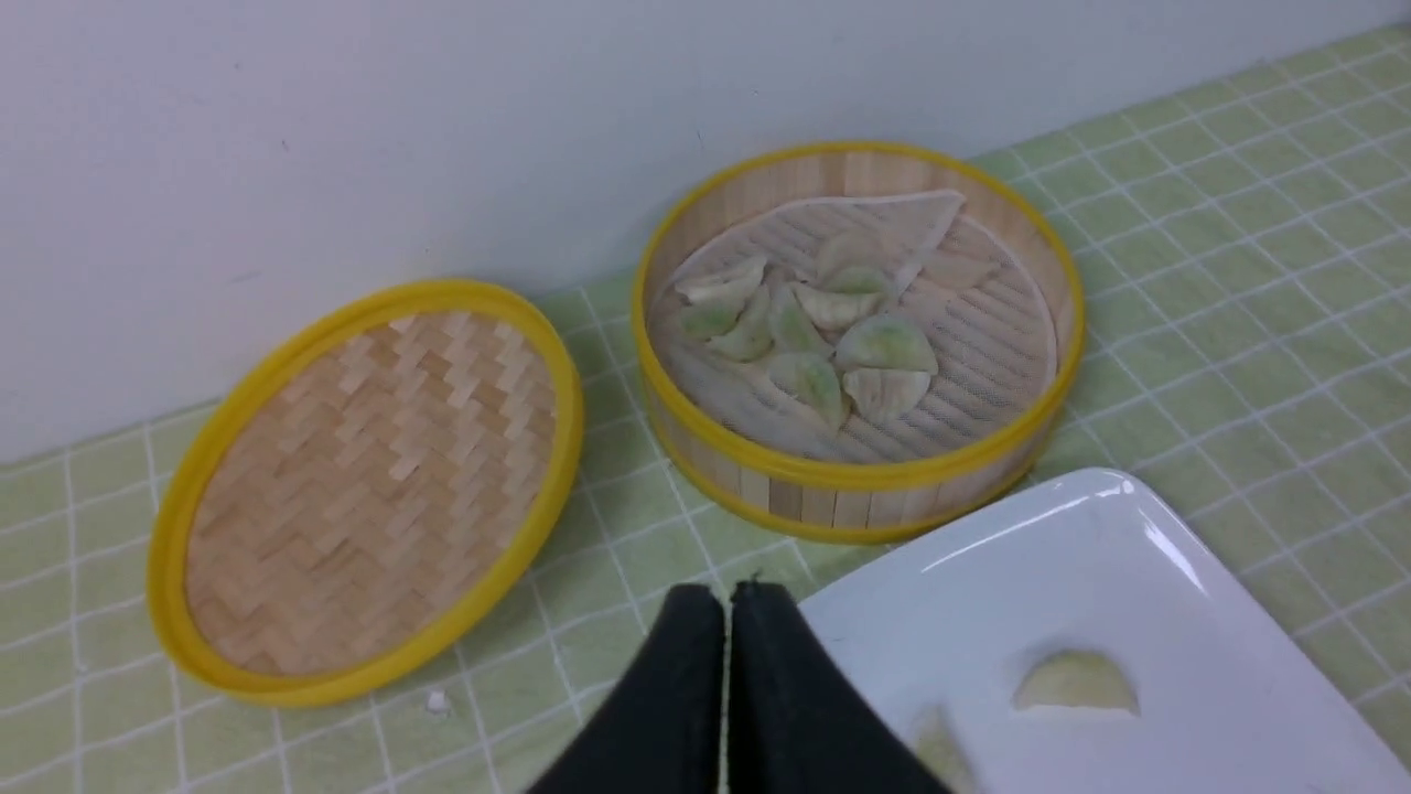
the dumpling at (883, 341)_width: 3.3 centimetres
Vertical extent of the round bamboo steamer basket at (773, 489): 6.8 centimetres
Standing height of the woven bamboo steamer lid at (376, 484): 8.2 centimetres
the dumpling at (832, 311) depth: 59.4 centimetres
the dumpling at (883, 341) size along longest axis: 5.1 centimetres
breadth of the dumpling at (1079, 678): 2.7 centimetres
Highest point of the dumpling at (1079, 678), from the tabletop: 2.5 centimetres
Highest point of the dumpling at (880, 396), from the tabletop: 4.8 centimetres
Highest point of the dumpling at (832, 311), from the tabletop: 5.2 centimetres
